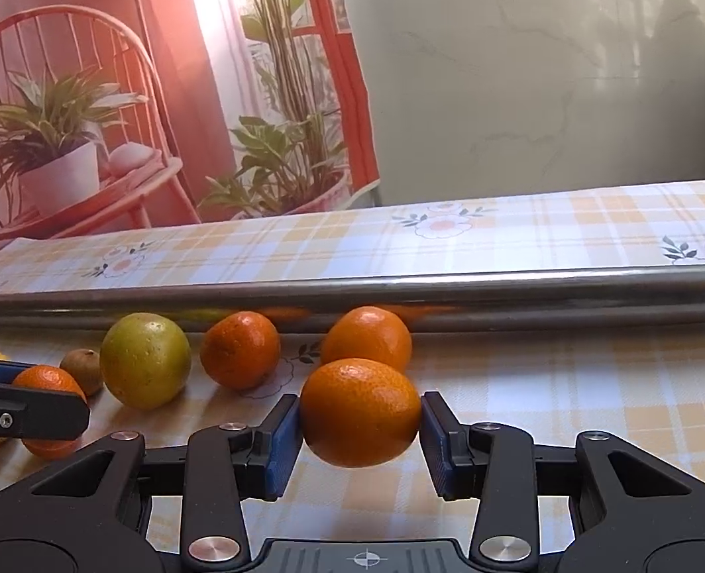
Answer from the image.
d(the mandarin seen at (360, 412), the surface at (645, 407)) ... 0.122 m
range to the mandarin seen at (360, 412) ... 0.128 m
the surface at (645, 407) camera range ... 0.168 m
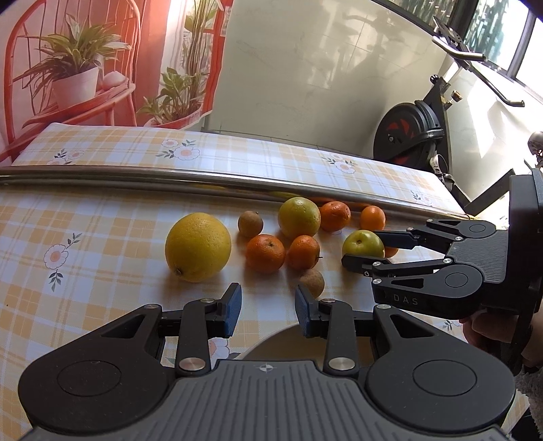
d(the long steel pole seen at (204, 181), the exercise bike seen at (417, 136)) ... 1.097 m
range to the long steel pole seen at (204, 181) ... 0.281 m
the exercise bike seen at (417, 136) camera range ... 0.965 m
